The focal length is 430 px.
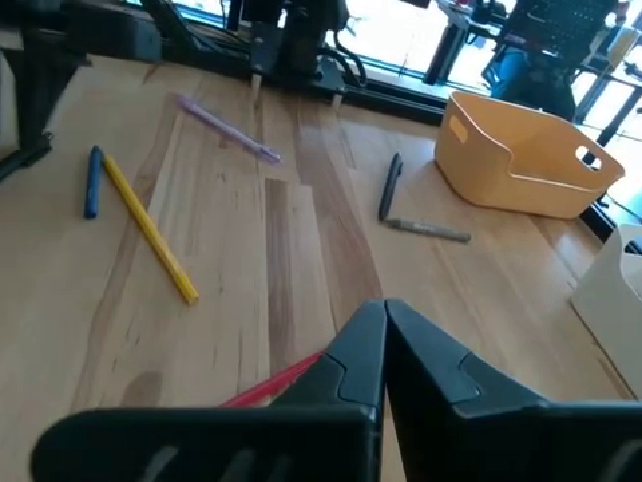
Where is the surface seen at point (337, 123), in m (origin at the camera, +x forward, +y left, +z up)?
(0.538, -0.021, 0.145)

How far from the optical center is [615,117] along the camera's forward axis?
281.1cm

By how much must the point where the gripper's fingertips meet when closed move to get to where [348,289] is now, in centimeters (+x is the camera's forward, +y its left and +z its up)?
(21.1, -0.3, -1.7)

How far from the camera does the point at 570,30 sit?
2.097 metres

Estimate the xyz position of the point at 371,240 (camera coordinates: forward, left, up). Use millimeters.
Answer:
(373, -44, 1)

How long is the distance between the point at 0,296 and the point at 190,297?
9.7cm

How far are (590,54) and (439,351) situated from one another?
2.748m

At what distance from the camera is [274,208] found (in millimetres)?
371

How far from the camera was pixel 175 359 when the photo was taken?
24.1 centimetres

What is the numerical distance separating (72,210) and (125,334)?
0.365 ft

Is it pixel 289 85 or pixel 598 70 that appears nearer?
pixel 289 85

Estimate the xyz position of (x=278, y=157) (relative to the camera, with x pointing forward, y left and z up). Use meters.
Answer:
(0.432, 0.041, 0.082)

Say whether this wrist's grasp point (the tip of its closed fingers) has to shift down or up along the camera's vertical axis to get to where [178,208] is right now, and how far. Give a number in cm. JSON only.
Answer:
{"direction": "up", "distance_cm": 4.4}

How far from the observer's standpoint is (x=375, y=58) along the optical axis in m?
3.282

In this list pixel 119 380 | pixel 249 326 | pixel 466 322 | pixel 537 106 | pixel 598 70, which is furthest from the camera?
pixel 537 106

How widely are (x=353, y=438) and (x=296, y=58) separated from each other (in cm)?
57.9

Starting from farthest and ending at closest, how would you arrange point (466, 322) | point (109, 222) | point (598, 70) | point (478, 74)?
point (478, 74) > point (598, 70) > point (466, 322) > point (109, 222)

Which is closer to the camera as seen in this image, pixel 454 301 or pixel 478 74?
pixel 454 301

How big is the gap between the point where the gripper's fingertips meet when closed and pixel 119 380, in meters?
0.172

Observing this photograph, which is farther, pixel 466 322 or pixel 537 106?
pixel 537 106

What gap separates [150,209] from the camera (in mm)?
327

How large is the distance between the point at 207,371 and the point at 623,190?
12.288ft

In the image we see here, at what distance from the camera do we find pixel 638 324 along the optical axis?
314mm

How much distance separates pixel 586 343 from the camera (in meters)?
0.347

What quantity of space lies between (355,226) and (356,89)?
0.294m

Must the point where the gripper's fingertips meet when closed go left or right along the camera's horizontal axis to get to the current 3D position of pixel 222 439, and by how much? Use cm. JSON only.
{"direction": "left", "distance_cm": 2.5}

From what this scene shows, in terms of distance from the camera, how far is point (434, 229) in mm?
408
